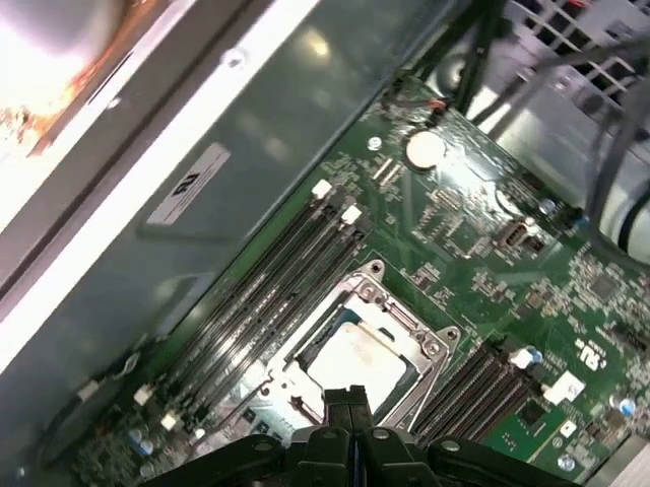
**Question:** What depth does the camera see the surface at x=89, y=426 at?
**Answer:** From the viewpoint of this photo, the surface at x=89, y=426 is 23.1 centimeters away.

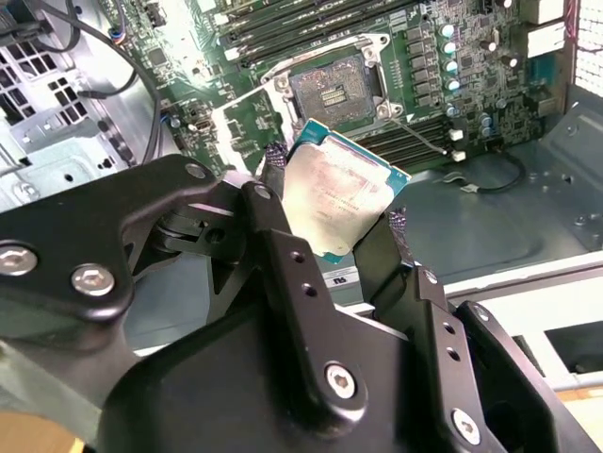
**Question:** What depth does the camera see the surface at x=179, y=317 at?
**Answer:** From the viewpoint of this photo, the surface at x=179, y=317 is 28.2 centimeters away.

